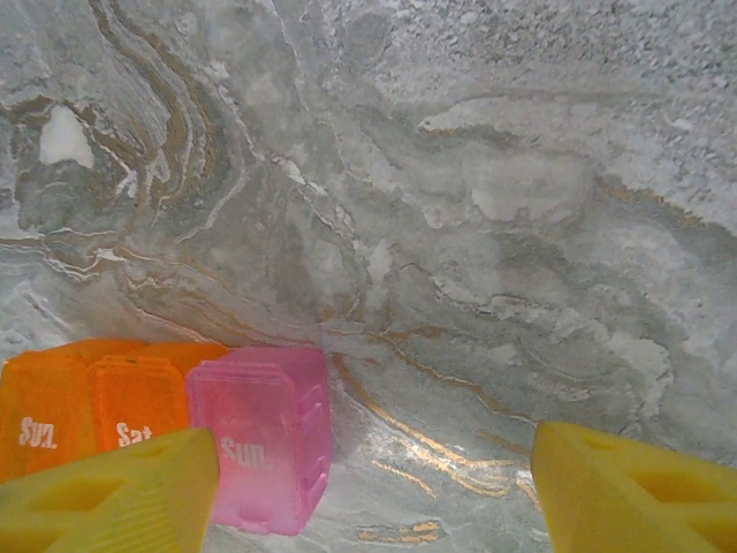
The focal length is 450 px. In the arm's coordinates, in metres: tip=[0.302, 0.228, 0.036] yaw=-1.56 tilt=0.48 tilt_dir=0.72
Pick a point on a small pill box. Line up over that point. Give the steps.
Small pill box: pixel (259, 398)
Going straight down, the gripper lands at: (400, 411)
Gap right in the image ~ -0.026 m
Gap up in the image ~ 0.009 m
Image right, in the arm's axes = (cos(yaw), sin(yaw)) = (cos(-1.56), sin(-1.56)) = (0.011, -1.000)
Image up, in the arm's axes = (-sin(yaw), cos(yaw)) = (1.000, 0.011)
Move = gap right * image right + gap up * image up = -0.026 * (0.011, -1.000) + 0.009 * (1.000, 0.011) = (0.009, 0.026) m
Target = tip + move = (0.302, 0.228) + (0.009, 0.026) = (0.311, 0.254) m
Distance to move = sqrt(0.009**2 + 0.026**2) = 0.028 m
Already lined up (within 0.02 m)? 0.028 >= 0.02, so no
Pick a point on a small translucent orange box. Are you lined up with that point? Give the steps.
Small translucent orange box: pixel (136, 388)
Going straight down, the gripper lands at: (400, 411)
Gap right in the image ~ -0.059 m
Gap up in the image ~ 0.009 m
Image right, in the arm's axes = (cos(yaw), sin(yaw)) = (cos(-1.56), sin(-1.56)) = (0.011, -1.000)
Image up, in the arm's axes = (-sin(yaw), cos(yaw)) = (1.000, 0.011)
Move = gap right * image right + gap up * image up = -0.059 * (0.011, -1.000) + 0.009 * (1.000, 0.011) = (0.008, 0.059) m
Target = tip + move = (0.302, 0.228) + (0.008, 0.059) = (0.310, 0.287) m
Distance to move = sqrt(0.008**2 + 0.059**2) = 0.060 m
Lined up (within 0.02 m)? 0.060 >= 0.02, so no
